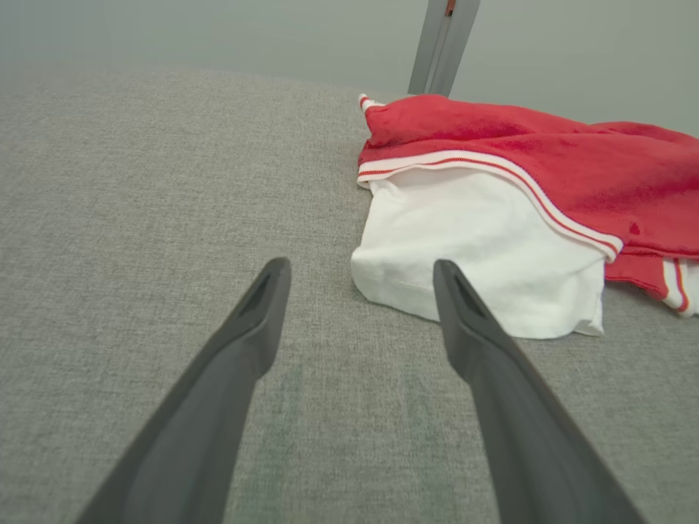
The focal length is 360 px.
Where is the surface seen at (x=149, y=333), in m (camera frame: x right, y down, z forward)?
(-0.080, 0.029, 0.142)

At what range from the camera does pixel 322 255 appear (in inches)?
6.98

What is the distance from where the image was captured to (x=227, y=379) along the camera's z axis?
0.233 ft

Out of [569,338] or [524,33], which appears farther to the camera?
[524,33]

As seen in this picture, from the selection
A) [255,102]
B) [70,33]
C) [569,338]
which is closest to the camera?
[569,338]

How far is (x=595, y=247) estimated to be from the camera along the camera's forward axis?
0.592ft

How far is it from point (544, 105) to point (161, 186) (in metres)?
0.717

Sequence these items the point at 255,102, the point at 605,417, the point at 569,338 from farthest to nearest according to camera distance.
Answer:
the point at 255,102, the point at 569,338, the point at 605,417

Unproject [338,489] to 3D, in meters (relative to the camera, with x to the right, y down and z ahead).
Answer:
(-0.004, 0.075, 0.119)

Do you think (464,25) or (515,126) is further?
(464,25)

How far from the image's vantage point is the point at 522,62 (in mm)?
607

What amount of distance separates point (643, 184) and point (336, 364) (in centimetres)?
20.7

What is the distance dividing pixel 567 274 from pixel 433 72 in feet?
1.896

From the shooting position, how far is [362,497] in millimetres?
118

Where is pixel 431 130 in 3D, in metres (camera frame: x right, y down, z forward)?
(0.048, -0.077, 0.205)

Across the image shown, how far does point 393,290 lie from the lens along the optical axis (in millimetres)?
158

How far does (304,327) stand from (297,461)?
0.050 m

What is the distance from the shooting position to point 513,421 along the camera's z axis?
63 mm

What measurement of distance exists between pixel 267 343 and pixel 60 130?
245mm

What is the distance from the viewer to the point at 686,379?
0.523ft

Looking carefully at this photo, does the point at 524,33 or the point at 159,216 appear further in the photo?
the point at 524,33

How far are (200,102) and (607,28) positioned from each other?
680mm

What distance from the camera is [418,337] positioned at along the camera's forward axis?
15.5cm
